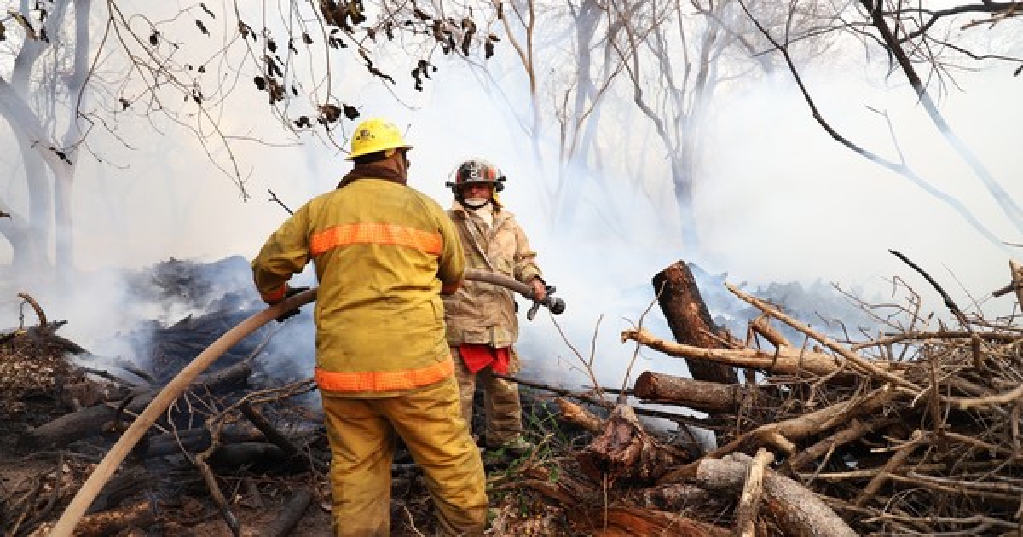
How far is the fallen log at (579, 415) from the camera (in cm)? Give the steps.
Edge pixels: (554, 401), (603, 423)
Real span ~ 28.2 cm
Span in the image = sqrt((603 - 554)**2 + (423 - 401)**2) = 54 px
Focal length ~ 670 px
Distance from the camera = focal length * real span / span in the image = 670 * 28.2 / 54 = 349.9 cm
